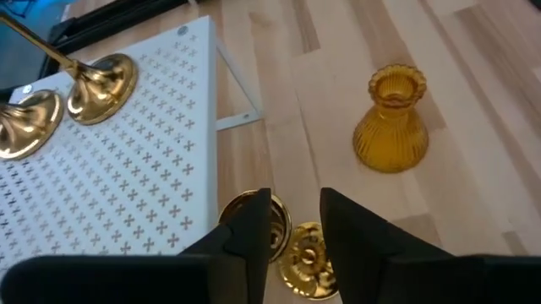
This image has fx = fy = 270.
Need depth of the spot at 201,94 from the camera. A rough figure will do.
8 inches
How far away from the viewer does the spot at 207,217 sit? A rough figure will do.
6 inches
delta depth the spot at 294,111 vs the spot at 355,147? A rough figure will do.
2 inches
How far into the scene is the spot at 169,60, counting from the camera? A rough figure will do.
9 inches
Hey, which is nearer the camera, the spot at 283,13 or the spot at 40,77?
the spot at 283,13
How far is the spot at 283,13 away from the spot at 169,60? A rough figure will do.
10 inches
